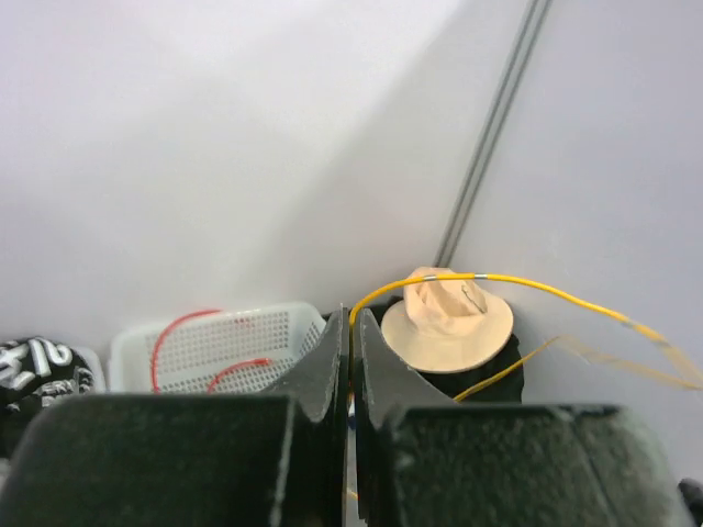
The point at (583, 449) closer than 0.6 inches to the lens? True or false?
false

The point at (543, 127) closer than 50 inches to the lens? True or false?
true

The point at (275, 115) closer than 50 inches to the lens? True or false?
true

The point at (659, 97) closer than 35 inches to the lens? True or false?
true

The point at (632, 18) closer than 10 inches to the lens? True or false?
false

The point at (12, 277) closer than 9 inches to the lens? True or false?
false

